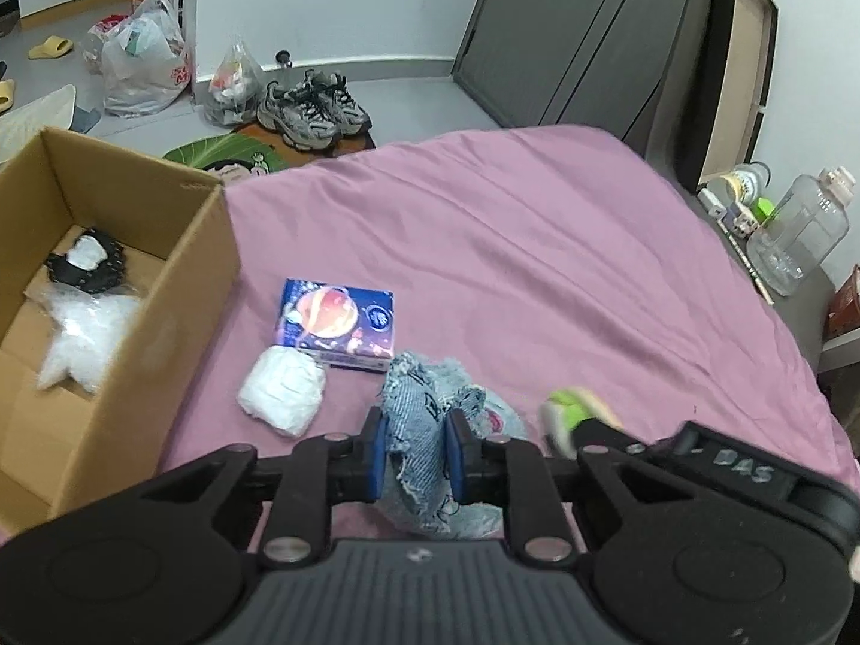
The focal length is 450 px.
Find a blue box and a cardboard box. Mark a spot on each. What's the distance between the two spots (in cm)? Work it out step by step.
Blue box: pixel (341, 325), depth ≈ 26.1 cm
Cardboard box: pixel (55, 466), depth ≈ 18.0 cm
Difference in the image plane ≈ 18.0 cm
Depth difference = 26.1 − 18.0 = 8.1 cm
Straight-line distance = √(difference in the image plane² + depth difference²) = √(18.0² + 8.1²) = 19.7 cm
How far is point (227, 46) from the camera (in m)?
0.963
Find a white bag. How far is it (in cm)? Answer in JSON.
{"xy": [145, 66], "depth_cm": 83.8}
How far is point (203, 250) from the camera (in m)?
0.203
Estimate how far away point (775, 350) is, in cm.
37.4
